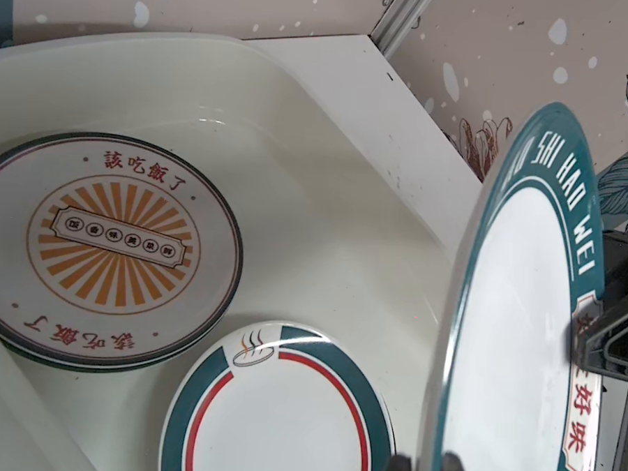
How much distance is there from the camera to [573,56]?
0.638 meters

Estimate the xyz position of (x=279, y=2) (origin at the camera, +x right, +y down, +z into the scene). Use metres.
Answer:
(-0.041, -0.297, 0.649)

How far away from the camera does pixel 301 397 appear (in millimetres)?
406

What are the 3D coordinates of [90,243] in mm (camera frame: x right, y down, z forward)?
(-155, 4, 389)

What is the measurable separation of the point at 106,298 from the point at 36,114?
0.139m

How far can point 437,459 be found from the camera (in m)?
0.084

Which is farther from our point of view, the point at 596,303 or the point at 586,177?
the point at 596,303

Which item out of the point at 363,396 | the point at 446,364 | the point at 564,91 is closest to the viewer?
the point at 446,364

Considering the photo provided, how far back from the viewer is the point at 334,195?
0.508 m

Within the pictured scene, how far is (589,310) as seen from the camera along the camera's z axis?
0.202m

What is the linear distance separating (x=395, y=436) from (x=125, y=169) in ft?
1.045

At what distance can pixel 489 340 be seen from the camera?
145 millimetres

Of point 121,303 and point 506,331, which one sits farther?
point 121,303

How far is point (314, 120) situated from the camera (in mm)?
493

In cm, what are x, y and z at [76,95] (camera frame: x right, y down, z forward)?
(-17.6, -10.3, 41.1)

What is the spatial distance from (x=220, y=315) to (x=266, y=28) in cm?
43.6

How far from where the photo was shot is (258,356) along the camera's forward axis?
1.319 feet

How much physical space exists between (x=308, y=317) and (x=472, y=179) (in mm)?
418

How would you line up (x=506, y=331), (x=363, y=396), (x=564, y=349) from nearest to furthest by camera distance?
1. (x=506, y=331)
2. (x=564, y=349)
3. (x=363, y=396)

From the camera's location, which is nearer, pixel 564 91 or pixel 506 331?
pixel 506 331

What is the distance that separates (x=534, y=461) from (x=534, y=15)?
683 millimetres

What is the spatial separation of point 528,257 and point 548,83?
642 mm

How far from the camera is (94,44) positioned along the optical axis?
0.393m
